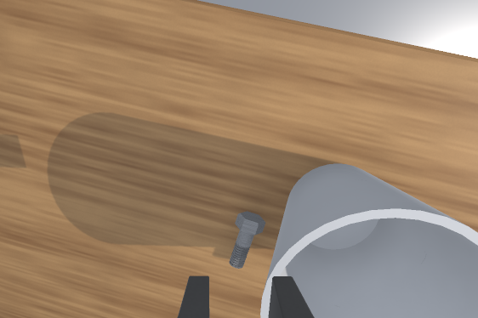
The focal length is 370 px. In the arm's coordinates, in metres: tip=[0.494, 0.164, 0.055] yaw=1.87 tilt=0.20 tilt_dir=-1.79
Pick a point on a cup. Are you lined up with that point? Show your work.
Cup: pixel (384, 284)
Going straight down, the gripper lands at: (257, 182)
Error right in the picture ≈ 0.068 m
Error up in the picture ≈ -0.037 m
Picture right, in the arm's axes = (cos(yaw), sin(yaw)) = (cos(1.87), sin(1.87)) = (-0.295, 0.956)
Picture up, in the arm's axes = (-sin(yaw), cos(yaw)) = (-0.956, -0.295)
Move = error right × picture right + error up × picture up = 0.068 × (-0.295, 0.956) + (-0.037) × (-0.956, -0.295) = (0.015, 0.076) m
Target = tip + move = (0.494, 0.164) + (0.015, 0.076) = (0.509, 0.240) m
Length of the move = √(0.015² + 0.076²) = 0.077 m
Lined up (within 0.02 m)? 0.077 ≥ 0.02, so no
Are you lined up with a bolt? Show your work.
Bolt: pixel (245, 237)
Going straight down, the gripper lands at: (257, 182)
Error right in the picture ≈ -0.005 m
Error up in the picture ≈ -0.033 m
Picture right, in the arm's axes = (cos(yaw), sin(yaw)) = (cos(1.87), sin(1.87)) = (-0.295, 0.956)
Picture up, in the arm's axes = (-sin(yaw), cos(yaw)) = (-0.956, -0.295)
Move = error right × picture right + error up × picture up = -0.005 × (-0.295, 0.956) + (-0.033) × (-0.956, -0.295) = (0.033, 0.005) m
Target = tip + move = (0.494, 0.164) + (0.033, 0.005) = (0.527, 0.169) m
Length of the move = √(0.033² + 0.005²) = 0.033 m
Lined up (within 0.02 m)? 0.033 ≥ 0.02, so no
